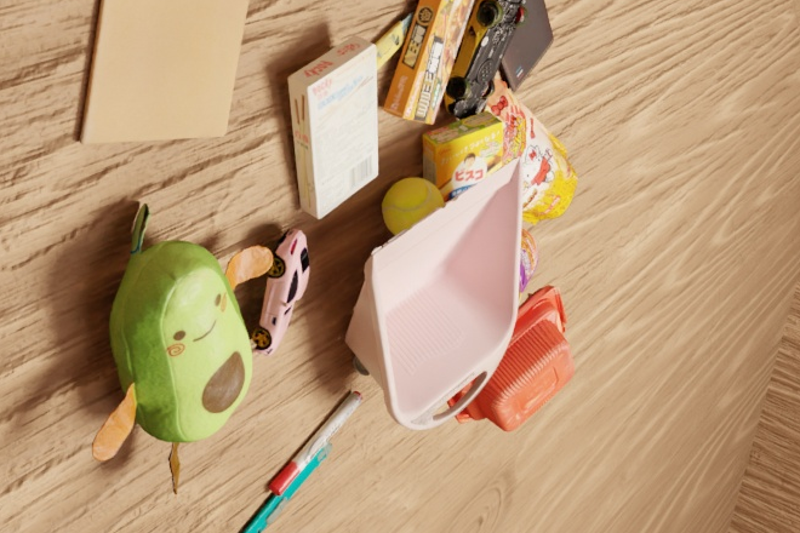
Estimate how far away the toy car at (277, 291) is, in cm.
101.7
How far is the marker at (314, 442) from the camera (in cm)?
119.3
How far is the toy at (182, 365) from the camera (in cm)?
90.0
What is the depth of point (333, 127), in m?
0.991
